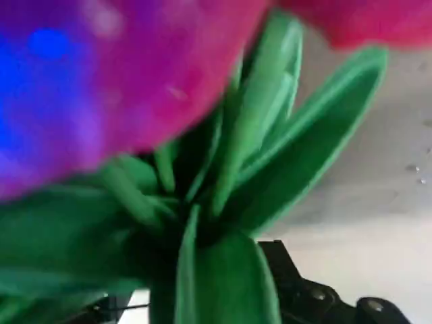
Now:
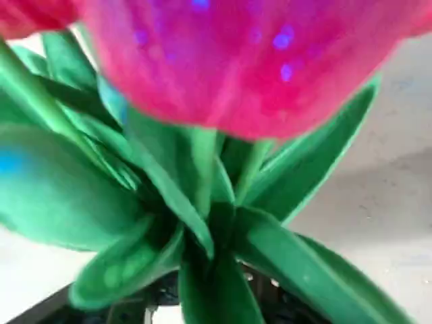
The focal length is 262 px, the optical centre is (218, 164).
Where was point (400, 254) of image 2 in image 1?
out of view
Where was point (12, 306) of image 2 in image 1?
out of view
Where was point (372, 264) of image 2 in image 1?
[399, 249]
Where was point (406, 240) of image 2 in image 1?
out of view
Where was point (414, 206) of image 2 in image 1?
out of view
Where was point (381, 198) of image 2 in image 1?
out of view
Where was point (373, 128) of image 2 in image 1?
out of view
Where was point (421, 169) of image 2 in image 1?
out of view
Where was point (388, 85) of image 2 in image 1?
out of view
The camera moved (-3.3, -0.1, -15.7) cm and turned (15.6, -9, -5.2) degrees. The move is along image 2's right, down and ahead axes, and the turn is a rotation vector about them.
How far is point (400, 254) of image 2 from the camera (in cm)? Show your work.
Match in image 1: out of view, so can't triangulate
Estimated depth ≈ 27.2 cm
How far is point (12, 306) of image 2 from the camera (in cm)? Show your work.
Match in image 1: out of view, so can't triangulate
Estimated depth ≈ 54.4 cm
